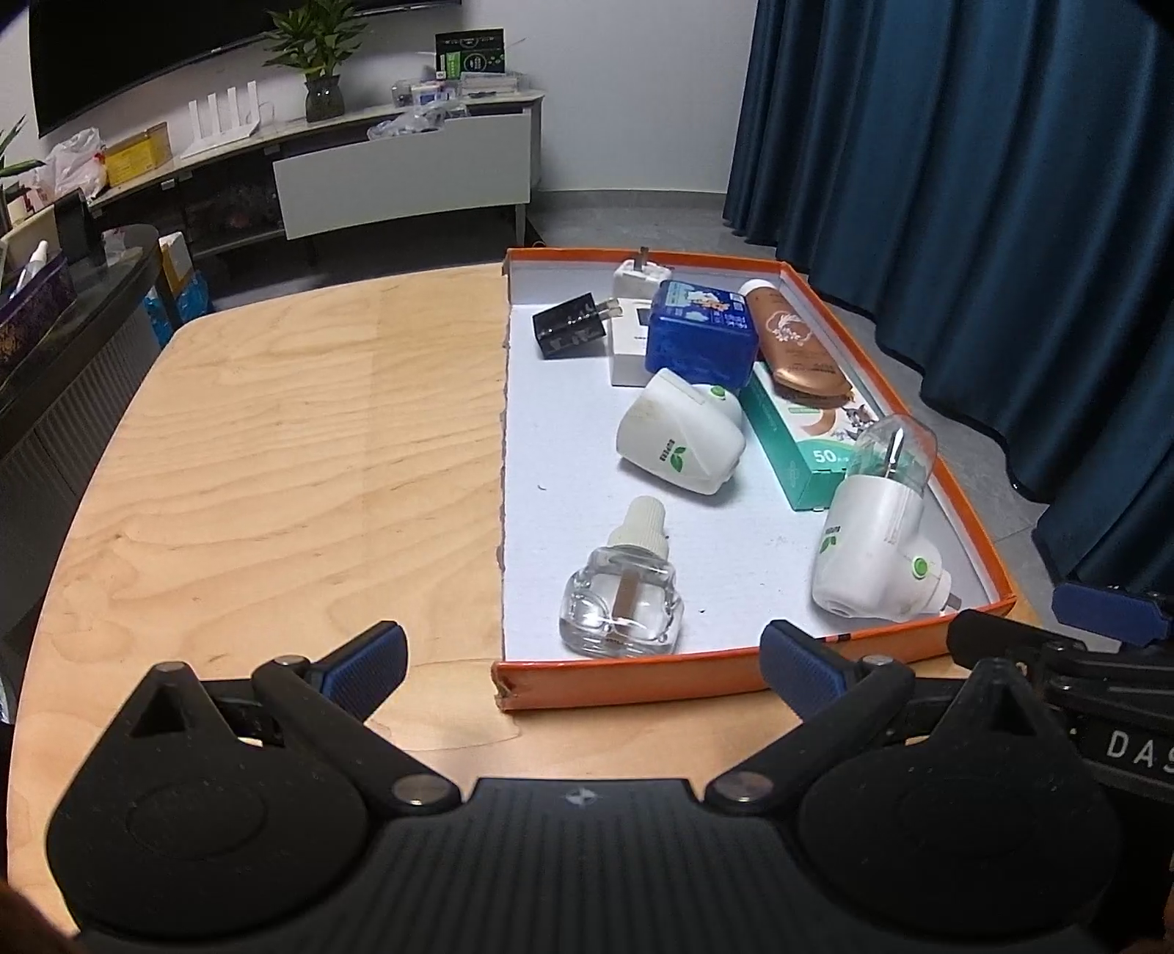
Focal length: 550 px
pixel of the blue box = 701,334
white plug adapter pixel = 632,282
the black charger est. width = 5 centimeters.
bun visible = No.
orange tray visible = Yes.
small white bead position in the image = Not visible.
